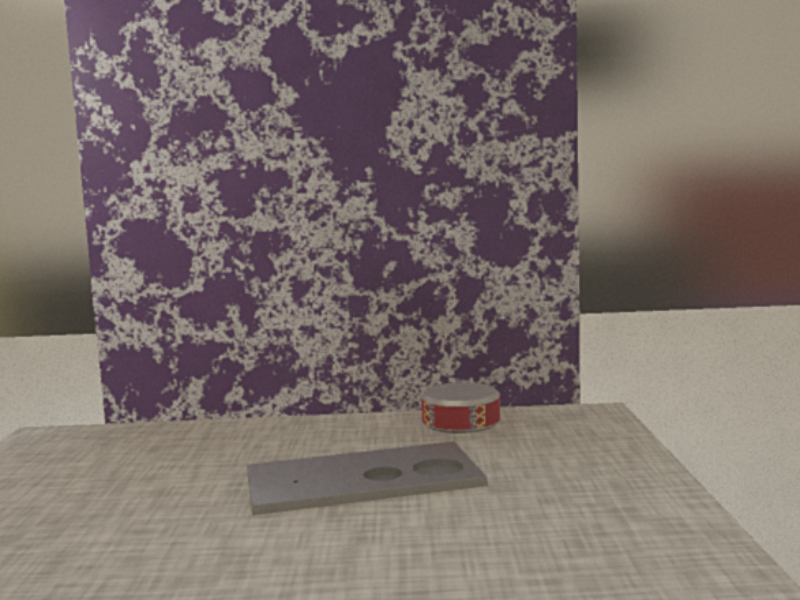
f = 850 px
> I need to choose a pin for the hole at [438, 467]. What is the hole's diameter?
46 millimetres
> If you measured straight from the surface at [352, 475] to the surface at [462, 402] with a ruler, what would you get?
173 millimetres
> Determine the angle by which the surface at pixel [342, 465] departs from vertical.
90 degrees
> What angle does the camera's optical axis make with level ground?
9 degrees
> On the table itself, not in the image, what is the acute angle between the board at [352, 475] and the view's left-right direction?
12 degrees
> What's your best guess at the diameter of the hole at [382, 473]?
35 millimetres
